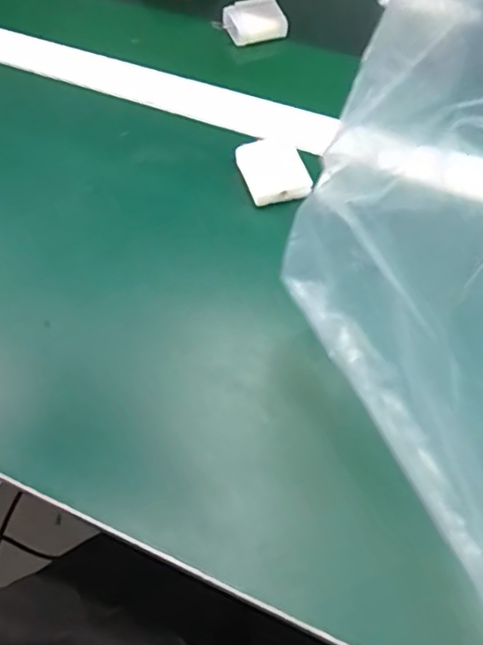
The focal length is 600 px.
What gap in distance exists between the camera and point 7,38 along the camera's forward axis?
0.517 m

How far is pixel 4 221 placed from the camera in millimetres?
547

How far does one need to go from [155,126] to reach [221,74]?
4.90 inches

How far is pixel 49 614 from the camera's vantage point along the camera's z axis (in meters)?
0.425

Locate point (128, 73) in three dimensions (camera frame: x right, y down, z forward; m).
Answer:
(-0.098, -0.217, 0.498)

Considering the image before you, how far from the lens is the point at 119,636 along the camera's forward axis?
1.368 ft

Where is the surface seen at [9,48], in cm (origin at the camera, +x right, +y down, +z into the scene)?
(-21.1, -25.2, 51.5)

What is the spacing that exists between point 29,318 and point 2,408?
103mm

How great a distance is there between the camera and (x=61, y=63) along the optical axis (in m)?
0.507

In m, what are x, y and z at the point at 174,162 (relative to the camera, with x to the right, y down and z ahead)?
(-0.052, -0.127, 0.457)

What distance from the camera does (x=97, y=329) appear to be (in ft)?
2.012

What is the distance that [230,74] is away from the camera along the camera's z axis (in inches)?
21.61

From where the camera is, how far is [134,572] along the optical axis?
0.493m

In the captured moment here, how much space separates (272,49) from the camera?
0.541 meters
